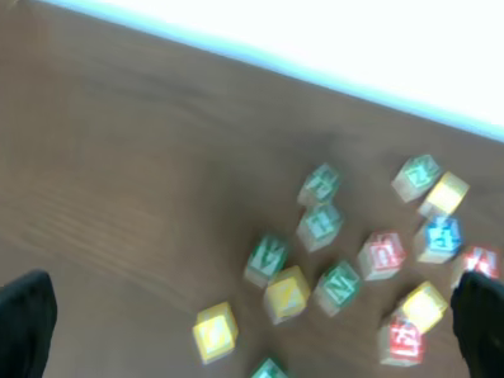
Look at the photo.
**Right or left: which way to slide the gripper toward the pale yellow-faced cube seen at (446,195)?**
right

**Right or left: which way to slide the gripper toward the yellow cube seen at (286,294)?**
right

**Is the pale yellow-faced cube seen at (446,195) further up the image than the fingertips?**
yes

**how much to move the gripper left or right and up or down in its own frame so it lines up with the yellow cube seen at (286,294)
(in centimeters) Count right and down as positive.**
(3.4, 22.2)

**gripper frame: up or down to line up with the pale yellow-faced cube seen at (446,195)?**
down

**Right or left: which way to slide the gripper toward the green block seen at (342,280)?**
right

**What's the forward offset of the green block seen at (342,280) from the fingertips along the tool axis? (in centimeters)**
23.4

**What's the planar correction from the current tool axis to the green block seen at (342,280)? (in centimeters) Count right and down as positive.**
(8.9, 21.9)

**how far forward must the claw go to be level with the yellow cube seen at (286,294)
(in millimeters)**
219

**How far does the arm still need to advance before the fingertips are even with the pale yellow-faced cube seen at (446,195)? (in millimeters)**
329

